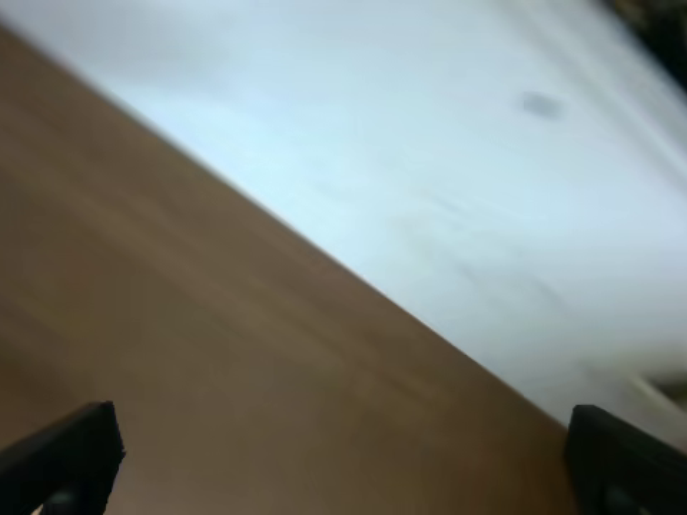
**Can you tell me whether the surface at (x=546, y=389) or the surface at (x=318, y=432) is closer to the camera?**
The surface at (x=318, y=432) is closest.

**Estimate the camera's range to the surface at (x=168, y=83).**
I'd say 0.492m.

**What's the distance to the surface at (x=493, y=259) from the camera position?**
0.532m or so.

**how far away is the surface at (x=179, y=437) from the camera in this shot**
0.453m, roughly.

**How far away from the viewer does the surface at (x=142, y=342) sit?**
Maybe 0.467m.

**The surface at (x=205, y=135): less than 1m from camera? Yes or no?**
Yes

